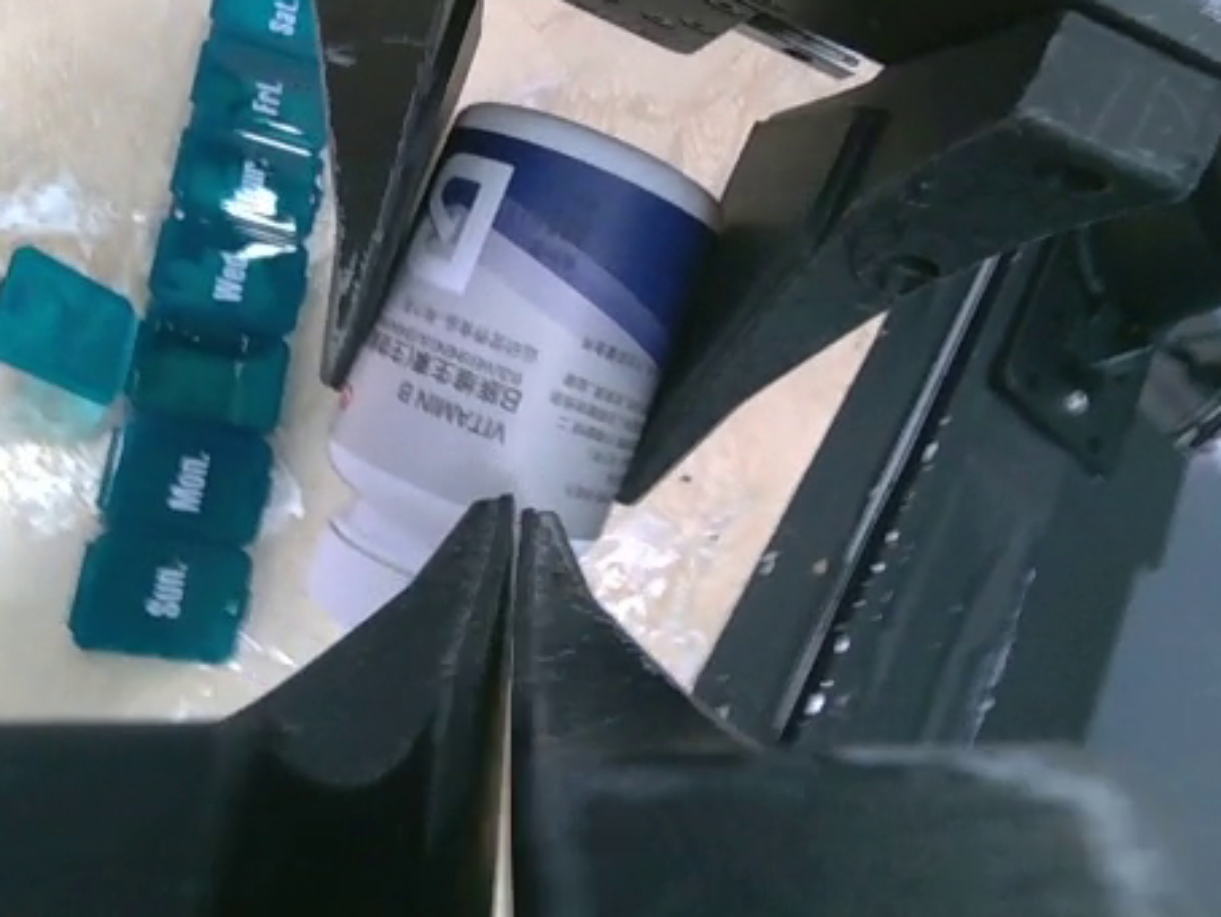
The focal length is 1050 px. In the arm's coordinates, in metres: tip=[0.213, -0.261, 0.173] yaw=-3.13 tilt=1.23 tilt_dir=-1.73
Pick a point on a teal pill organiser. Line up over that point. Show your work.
Teal pill organiser: at (219, 329)
Going straight down, the gripper lands at: (289, 623)
Offset right in the image ≈ -0.029 m
Offset up in the image ≈ 0.073 m
Image right, in the arm's axes = (cos(yaw), sin(yaw)) = (cos(-3.13), sin(-3.13)) = (-1.000, -0.012)
Image up, in the arm's axes = (-sin(yaw), cos(yaw)) = (0.012, -1.000)
Move = offset right * image right + offset up * image up = -0.029 * (-1.000, -0.012) + 0.073 * (0.012, -1.000) = (0.030, -0.073) m
Goal = tip + move = (0.213, -0.261) + (0.030, -0.073) = (0.243, -0.334) m
Length of the move = sqrt(0.030^2 + (-0.073)^2) = 0.079 m
Lined up to begin with (within 0.02 m)? 0.079 >= 0.02, so no
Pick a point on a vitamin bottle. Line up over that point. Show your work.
Vitamin bottle: at (528, 345)
Going straight down, the gripper lands at: (289, 623)
Offset right in the image ≈ 0.002 m
Offset up in the image ≈ 0.027 m
Image right, in the arm's axes = (cos(yaw), sin(yaw)) = (cos(-3.13), sin(-3.13)) = (-1.000, -0.012)
Image up, in the arm's axes = (-sin(yaw), cos(yaw)) = (0.012, -1.000)
Move = offset right * image right + offset up * image up = 0.002 * (-1.000, -0.012) + 0.027 * (0.012, -1.000) = (-0.002, -0.027) m
Goal = tip + move = (0.213, -0.261) + (-0.002, -0.027) = (0.211, -0.288) m
Length of the move = sqrt((-0.002)^2 + (-0.027)^2) = 0.027 m
Lined up to begin with (within 0.02 m)? 0.027 >= 0.02, so no
